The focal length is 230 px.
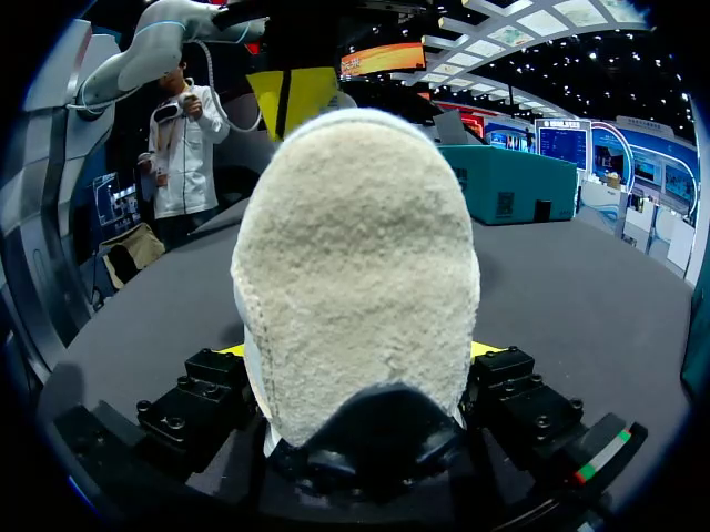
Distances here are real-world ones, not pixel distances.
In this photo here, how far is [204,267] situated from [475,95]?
23.545 ft

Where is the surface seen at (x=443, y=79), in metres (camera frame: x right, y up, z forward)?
(2.225, 4.714, 4.711)

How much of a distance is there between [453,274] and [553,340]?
0.498 ft

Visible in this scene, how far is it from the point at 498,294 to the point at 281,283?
0.202m

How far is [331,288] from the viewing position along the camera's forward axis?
2.03 inches

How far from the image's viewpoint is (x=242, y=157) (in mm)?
2209

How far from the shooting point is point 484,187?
0.365 meters

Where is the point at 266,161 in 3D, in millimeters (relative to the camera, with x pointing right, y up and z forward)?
(-1005, 1015, 2261)

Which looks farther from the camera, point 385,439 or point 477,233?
point 477,233

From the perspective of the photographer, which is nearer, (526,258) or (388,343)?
(388,343)

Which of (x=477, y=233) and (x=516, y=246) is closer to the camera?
(x=516, y=246)

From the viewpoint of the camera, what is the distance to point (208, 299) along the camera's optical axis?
8.10 inches

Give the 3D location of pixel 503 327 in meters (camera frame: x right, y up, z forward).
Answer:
(0.109, -0.055, 0.150)

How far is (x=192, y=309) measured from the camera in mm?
189

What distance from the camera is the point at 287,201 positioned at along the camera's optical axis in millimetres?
51

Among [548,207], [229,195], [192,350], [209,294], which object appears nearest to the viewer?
[192,350]

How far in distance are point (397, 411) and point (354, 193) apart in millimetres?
52

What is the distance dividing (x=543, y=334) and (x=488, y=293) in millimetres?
70

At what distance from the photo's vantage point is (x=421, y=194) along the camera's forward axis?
52mm

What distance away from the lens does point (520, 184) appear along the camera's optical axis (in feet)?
1.124

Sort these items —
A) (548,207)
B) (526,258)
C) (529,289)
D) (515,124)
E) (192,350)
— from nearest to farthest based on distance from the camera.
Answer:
(192,350)
(529,289)
(526,258)
(548,207)
(515,124)

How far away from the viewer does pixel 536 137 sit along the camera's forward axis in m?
4.555

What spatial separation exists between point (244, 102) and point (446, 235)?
2.977 metres
